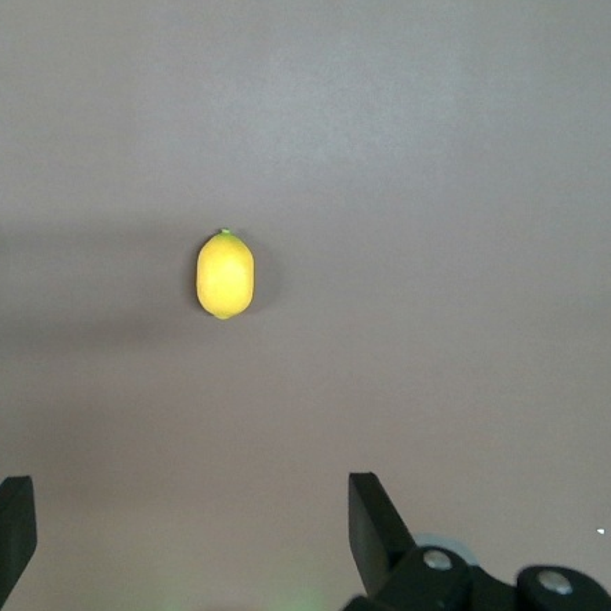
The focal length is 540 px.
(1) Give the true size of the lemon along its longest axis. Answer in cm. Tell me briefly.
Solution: Around 9.0 centimeters, longest side.
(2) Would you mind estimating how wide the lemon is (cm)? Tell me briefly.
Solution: Approximately 5.6 centimeters.
